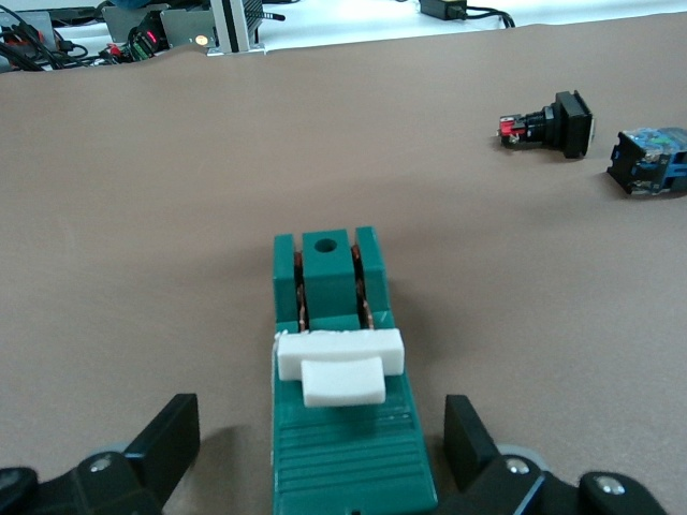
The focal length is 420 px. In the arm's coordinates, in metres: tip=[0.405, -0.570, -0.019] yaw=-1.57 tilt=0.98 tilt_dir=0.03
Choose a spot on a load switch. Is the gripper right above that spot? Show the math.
Load switch: pixel (348, 429)
Where the gripper would land: (320, 419)
Error right in the image ≈ 0.012 m
Error up in the image ≈ -0.025 m
Image right, in the arm's axes = (cos(yaw), sin(yaw)) = (cos(-1.57), sin(-1.57)) = (0.001, -1.000)
Image up, in the arm's axes = (-sin(yaw), cos(yaw)) = (1.000, 0.001)
Move = error right × image right + error up × image up = 0.012 × (0.001, -1.000) + (-0.025) × (1.000, 0.001) = (-0.025, -0.012) m
Target = tip + move = (0.405, -0.570) + (-0.025, -0.012) = (0.380, -0.582) m
Length of the move = √((-0.025)² + (-0.012)²) = 0.028 m
Lined up (within 0.02 m)? 0.028 ≥ 0.02, so no
